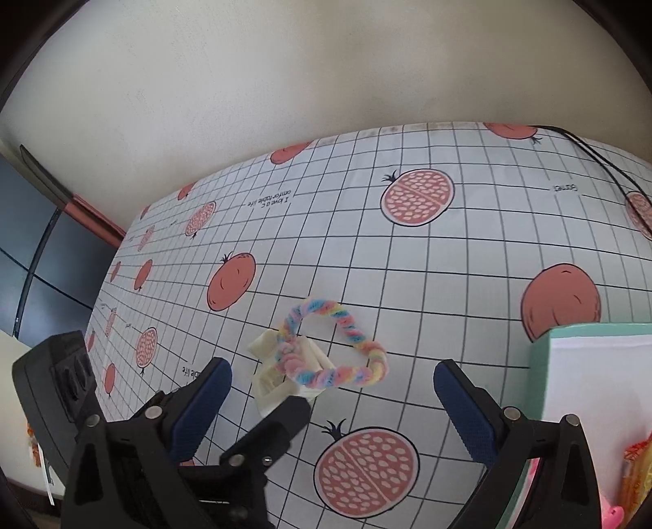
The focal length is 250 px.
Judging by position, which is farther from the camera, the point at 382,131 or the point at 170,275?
the point at 170,275

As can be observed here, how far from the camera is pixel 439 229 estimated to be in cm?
17.3

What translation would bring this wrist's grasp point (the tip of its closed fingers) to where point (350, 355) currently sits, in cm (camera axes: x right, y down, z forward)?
(1.2, 0.9, 3.4)

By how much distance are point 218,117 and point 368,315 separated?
0.44m

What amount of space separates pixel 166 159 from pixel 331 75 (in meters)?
0.48

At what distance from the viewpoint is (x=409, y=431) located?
0.412 feet

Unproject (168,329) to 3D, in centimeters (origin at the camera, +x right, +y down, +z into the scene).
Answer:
(-20.4, 5.4, 26.9)

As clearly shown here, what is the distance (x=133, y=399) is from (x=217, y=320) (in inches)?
8.44

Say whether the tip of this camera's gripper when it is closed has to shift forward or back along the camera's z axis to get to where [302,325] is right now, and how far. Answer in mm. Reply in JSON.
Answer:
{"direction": "forward", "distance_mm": 59}

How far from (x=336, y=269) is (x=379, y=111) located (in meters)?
0.26

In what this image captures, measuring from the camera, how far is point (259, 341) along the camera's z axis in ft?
0.51

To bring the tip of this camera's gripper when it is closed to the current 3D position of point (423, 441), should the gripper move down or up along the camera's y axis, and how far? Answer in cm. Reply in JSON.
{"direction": "down", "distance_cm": 5.4}

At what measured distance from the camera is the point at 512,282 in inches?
5.27

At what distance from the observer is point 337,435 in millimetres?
142

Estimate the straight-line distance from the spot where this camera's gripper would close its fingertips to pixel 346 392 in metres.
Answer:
0.04

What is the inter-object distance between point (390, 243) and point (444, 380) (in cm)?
11.7

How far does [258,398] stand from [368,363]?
0.07 meters

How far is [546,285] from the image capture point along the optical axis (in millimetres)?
121

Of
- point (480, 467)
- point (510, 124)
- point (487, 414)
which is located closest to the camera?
point (487, 414)

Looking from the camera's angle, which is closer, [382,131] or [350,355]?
[350,355]

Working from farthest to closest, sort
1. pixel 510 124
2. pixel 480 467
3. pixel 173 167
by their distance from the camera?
pixel 173 167 → pixel 510 124 → pixel 480 467

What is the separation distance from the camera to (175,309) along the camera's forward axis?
0.916 feet

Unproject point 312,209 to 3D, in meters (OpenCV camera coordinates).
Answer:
(-0.017, -0.077, 0.240)

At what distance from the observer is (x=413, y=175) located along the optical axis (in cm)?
20.5

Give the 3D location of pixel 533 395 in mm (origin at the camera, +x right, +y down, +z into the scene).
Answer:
(107, 57, 90)

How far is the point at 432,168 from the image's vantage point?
0.658 feet
